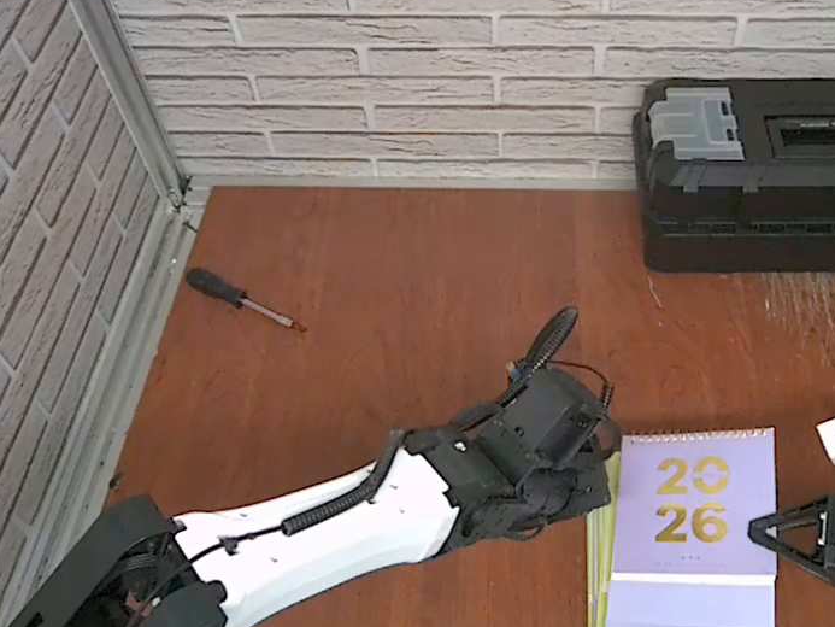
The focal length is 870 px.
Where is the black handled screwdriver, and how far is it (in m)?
(201, 279), 1.110 m
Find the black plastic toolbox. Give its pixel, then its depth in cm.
(736, 175), 101.5 cm
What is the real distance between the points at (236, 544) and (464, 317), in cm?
63.7
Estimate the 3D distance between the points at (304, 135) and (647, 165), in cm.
48.9
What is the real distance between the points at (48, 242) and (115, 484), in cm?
27.6
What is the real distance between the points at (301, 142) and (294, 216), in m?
0.105
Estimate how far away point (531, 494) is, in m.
0.682
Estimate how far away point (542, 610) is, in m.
0.866
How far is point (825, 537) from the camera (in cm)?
72.4
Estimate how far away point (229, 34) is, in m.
1.093
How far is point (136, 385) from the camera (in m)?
1.044
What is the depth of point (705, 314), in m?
1.095
